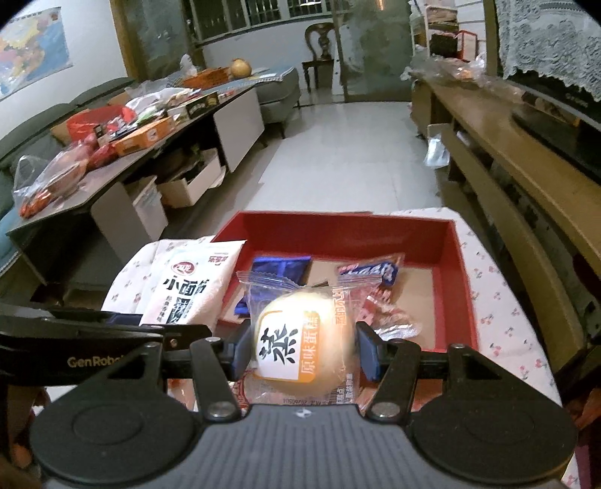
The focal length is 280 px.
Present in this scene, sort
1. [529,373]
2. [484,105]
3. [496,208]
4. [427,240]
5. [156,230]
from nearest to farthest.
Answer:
[529,373], [427,240], [496,208], [484,105], [156,230]

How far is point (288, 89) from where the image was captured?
1.50 m

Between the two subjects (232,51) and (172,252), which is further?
(232,51)

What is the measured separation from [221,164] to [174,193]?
301 mm

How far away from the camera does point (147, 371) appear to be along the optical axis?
0.212ft

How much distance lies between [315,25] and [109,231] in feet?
11.84

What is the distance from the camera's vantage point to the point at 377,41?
6.224ft

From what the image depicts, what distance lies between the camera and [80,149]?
60.5 centimetres

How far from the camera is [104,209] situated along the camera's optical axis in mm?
475

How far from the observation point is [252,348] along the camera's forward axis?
12.1cm

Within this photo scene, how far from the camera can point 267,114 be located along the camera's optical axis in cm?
148.2

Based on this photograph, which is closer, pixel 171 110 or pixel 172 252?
pixel 172 252

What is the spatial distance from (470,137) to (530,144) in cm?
21.9

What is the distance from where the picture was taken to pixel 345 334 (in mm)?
122

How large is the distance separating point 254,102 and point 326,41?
2410 millimetres

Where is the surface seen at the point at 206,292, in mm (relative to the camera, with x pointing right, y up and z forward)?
(-67, -21, 182)

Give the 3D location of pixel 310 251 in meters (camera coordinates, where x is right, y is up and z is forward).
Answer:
(0.009, 0.014, 0.379)

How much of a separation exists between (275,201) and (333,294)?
0.99 m

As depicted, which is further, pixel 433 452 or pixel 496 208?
pixel 496 208

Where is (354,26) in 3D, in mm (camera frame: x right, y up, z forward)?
(464, 2145, 1850)

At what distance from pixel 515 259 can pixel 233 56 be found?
395.3 centimetres

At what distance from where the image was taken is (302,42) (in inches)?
108.19

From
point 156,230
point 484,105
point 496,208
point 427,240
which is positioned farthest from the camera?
point 156,230
